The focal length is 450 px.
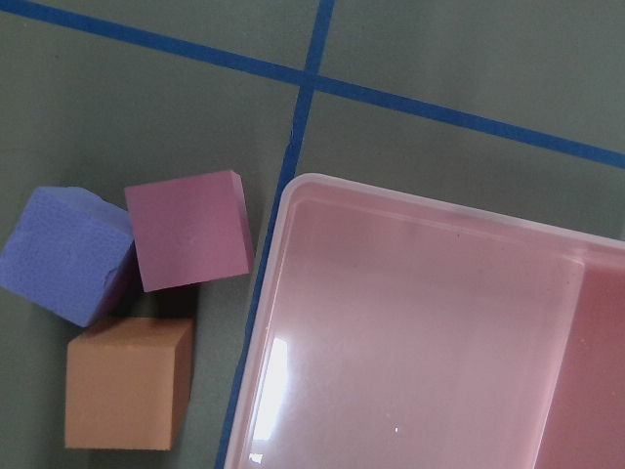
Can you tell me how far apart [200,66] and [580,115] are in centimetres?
26.8

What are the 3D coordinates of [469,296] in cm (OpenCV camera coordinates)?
(11.3, 4.6, 32.4)

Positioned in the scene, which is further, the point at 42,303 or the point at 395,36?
the point at 395,36

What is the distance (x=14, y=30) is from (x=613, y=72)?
407mm

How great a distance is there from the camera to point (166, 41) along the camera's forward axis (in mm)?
294

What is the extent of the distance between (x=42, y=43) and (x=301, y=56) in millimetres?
166

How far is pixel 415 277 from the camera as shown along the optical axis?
32.0 cm

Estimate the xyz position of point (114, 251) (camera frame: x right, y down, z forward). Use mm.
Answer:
(-107, 10, 244)

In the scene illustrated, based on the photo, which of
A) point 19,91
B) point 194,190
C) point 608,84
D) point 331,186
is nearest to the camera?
point 331,186

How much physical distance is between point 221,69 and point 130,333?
17.7 centimetres

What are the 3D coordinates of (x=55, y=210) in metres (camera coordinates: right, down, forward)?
(-0.137, -0.012, 0.239)

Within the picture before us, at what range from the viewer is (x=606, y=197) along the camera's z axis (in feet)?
1.076

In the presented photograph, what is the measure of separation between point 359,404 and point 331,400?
21 mm

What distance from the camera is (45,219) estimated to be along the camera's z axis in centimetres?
23.9

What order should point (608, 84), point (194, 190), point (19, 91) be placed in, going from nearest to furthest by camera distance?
point (194, 190), point (19, 91), point (608, 84)

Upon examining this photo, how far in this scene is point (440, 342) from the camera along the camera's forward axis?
325mm

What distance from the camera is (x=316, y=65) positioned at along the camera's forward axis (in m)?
0.303

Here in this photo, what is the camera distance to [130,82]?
294 millimetres

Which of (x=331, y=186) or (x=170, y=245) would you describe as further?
(x=170, y=245)

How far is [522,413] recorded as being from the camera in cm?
33.5

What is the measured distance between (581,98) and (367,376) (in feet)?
0.822

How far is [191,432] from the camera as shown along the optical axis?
12.47 inches

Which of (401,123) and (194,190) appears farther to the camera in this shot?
(401,123)
